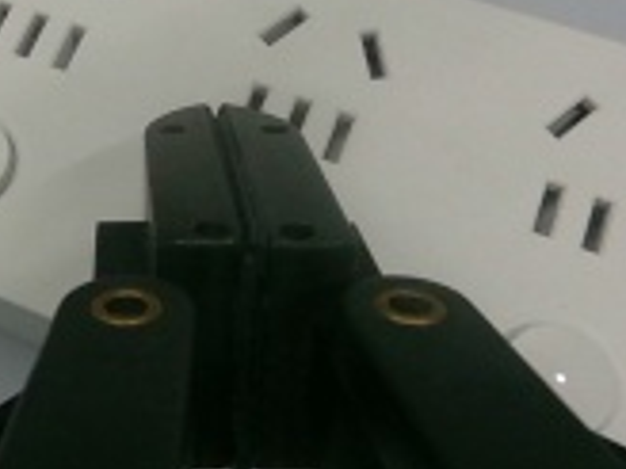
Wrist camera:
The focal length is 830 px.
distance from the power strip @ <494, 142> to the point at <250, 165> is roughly 1.7 inches
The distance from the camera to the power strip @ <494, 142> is 4.9 inches.
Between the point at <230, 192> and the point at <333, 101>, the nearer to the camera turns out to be the point at <230, 192>.
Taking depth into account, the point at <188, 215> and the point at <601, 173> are 2.6 inches apart.
